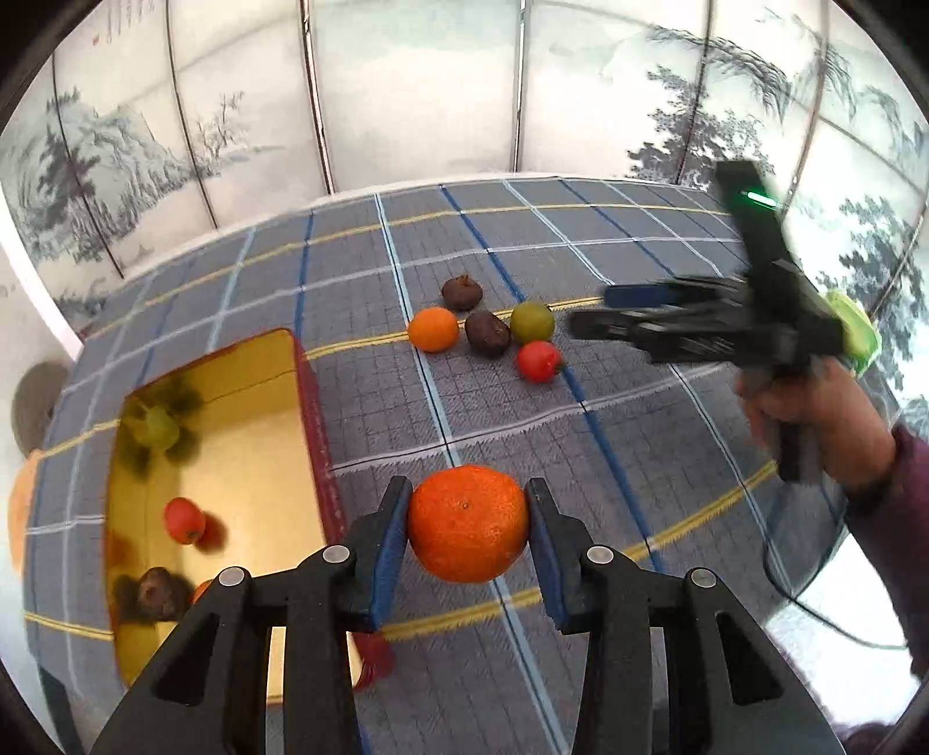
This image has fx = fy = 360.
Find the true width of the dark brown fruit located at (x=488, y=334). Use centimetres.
About 3.9 cm, judging by the image.
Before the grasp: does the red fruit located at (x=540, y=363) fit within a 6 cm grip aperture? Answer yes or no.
Yes.
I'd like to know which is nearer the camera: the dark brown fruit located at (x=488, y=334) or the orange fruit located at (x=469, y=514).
The closer one is the orange fruit.
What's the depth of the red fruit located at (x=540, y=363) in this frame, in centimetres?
Estimated at 24.9 cm.
